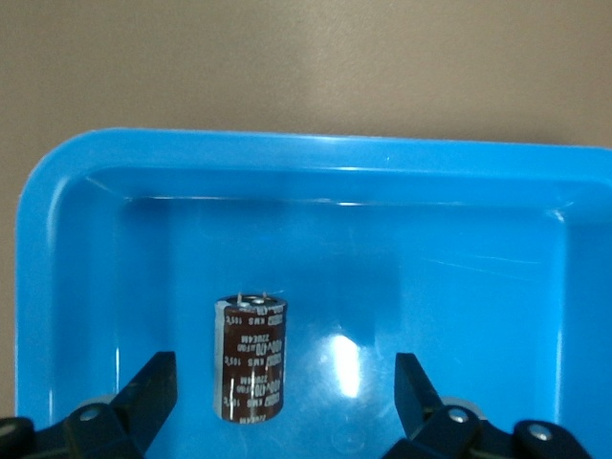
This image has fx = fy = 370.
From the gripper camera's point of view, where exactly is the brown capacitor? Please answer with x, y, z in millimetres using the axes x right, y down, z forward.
(-23, 35, 146)
